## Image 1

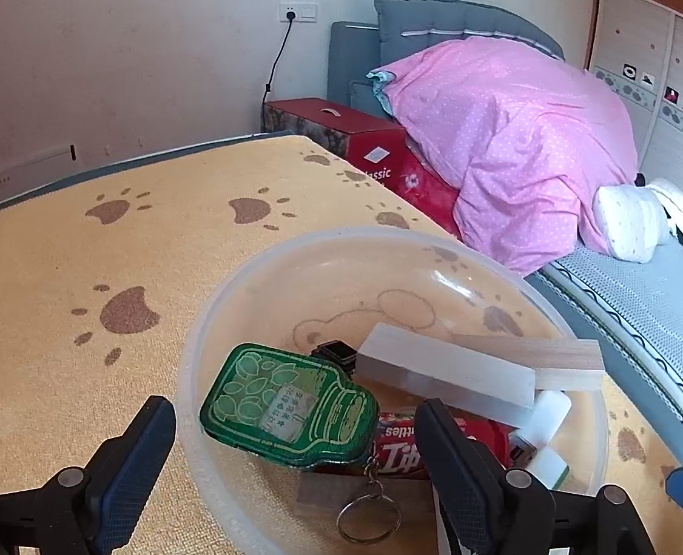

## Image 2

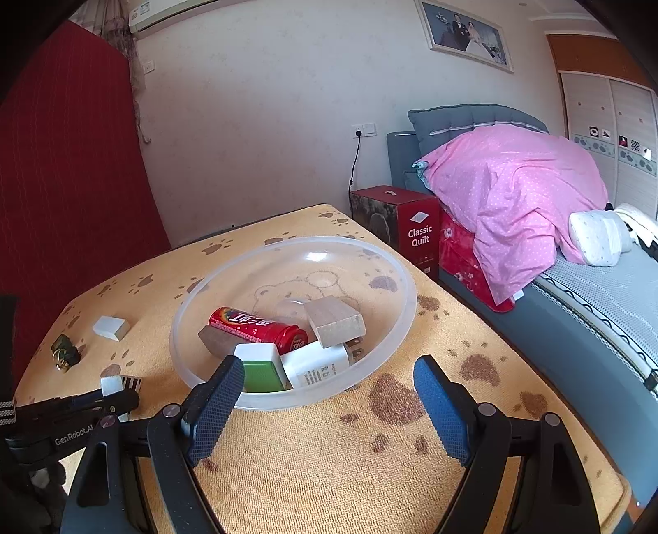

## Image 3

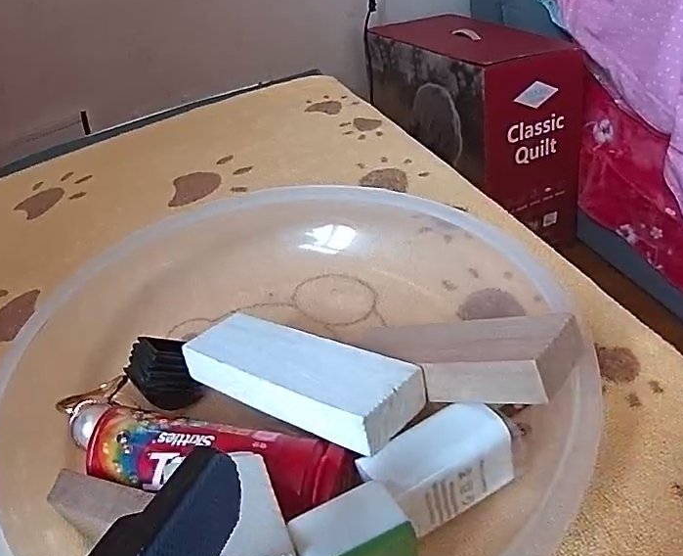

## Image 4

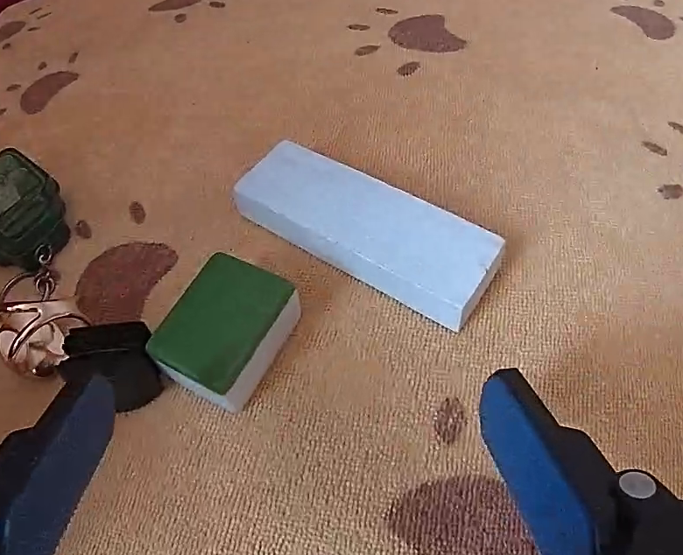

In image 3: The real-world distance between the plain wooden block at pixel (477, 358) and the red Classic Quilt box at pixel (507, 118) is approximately 110.9 centimeters.
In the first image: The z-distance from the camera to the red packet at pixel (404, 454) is 13.9 centimeters.
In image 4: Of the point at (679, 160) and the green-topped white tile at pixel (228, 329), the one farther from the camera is the point at (679, 160).
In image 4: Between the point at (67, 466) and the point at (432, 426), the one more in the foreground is the point at (67, 466).
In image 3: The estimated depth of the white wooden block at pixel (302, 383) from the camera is 18.5 centimeters.
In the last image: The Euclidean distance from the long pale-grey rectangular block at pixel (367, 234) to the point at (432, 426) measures 6.2 centimeters.
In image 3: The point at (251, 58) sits 150.3 centimeters from the camera.
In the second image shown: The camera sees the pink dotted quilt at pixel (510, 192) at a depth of 76.4 centimeters.
